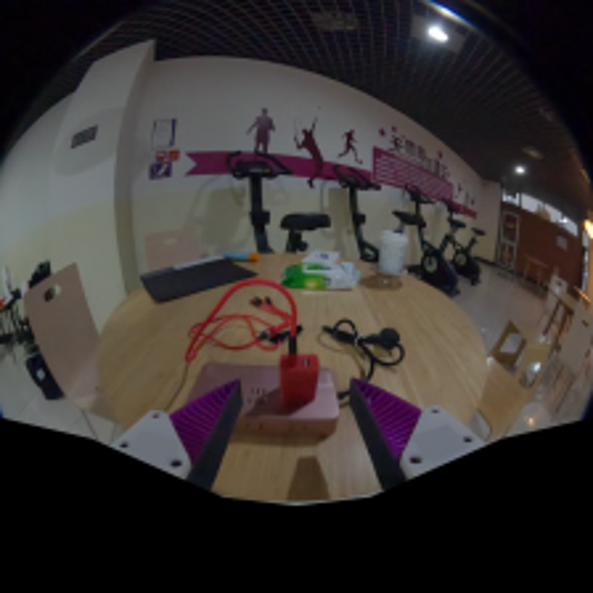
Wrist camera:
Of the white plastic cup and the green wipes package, the white plastic cup is taller.
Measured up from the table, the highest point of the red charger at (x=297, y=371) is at 3.0 inches.
